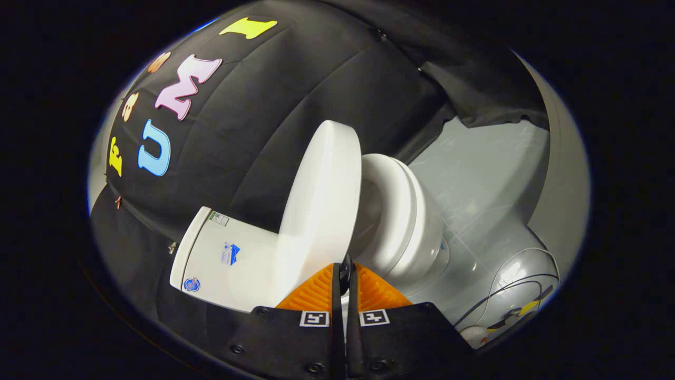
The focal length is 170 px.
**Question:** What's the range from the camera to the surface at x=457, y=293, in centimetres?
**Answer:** The depth is 38.3 centimetres.

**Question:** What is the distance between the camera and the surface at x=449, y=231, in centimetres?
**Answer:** Approximately 58.0 centimetres.

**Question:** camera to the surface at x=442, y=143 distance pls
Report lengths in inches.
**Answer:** Approximately 33.2 inches.

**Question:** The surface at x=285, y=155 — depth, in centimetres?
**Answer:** Looks like 73.9 centimetres.

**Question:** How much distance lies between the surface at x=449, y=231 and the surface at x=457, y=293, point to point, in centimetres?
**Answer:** Roughly 30.6 centimetres.

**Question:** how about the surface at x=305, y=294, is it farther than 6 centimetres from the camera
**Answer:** Yes.

